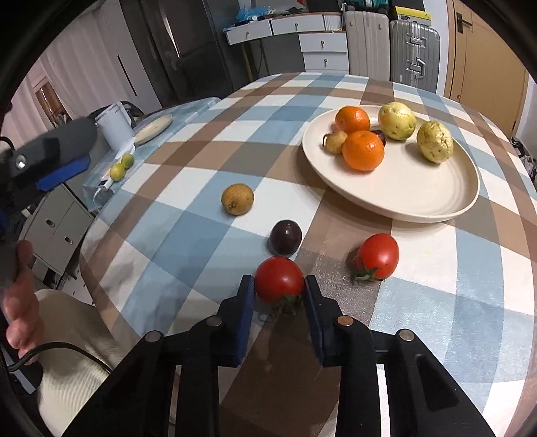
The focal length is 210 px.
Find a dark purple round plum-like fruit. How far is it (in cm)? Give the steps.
Position in the image: (286, 237)
Endpoints: (270, 232), (299, 246)
Size in pixels = √((299 − 270)² + (246 − 232)²) = 32 px
Actual size ≈ 2.2 cm
Depth = focal length × actual size ÷ size in pixels = 210 × 2.2 ÷ 32 = 14.4 cm
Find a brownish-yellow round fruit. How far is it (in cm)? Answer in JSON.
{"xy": [237, 198], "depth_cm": 16.8}
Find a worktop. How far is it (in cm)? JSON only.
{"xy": [201, 141], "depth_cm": 29.3}
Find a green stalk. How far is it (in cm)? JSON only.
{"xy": [366, 274], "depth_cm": 11.8}
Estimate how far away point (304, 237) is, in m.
0.160
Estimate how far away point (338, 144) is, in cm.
19.1
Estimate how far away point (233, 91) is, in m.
1.630
